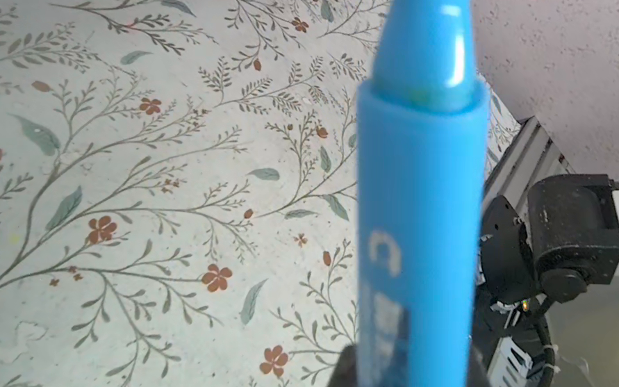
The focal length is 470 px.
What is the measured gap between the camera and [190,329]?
0.324 metres

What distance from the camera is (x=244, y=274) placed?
354mm

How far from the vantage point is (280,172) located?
396 mm

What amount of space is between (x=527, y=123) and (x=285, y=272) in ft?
1.539

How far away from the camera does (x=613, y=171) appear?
0.631 m

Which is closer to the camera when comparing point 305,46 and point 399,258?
point 399,258

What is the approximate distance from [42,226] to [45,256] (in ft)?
0.053

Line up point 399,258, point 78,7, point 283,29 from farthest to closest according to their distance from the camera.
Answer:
1. point 283,29
2. point 78,7
3. point 399,258

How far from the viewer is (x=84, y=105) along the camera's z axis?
340 mm

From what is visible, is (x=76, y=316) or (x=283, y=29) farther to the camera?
(x=283, y=29)

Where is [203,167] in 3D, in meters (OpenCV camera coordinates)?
(-0.073, -0.021, 0.366)

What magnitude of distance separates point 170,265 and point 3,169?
0.103m

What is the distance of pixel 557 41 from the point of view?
0.593 m

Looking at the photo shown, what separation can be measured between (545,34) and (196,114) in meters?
0.499

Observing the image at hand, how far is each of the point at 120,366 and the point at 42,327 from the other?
0.141ft

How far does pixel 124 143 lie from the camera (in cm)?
34.5

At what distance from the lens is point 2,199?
30.1cm

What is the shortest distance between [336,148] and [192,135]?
0.128 m

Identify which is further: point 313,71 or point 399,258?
point 313,71

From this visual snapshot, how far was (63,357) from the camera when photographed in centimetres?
29.2

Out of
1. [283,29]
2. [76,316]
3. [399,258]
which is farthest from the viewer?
[283,29]

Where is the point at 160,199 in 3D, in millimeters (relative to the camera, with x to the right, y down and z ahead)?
(-93, 0, 344)

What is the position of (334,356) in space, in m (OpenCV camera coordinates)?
(0.022, 0.106, 0.366)
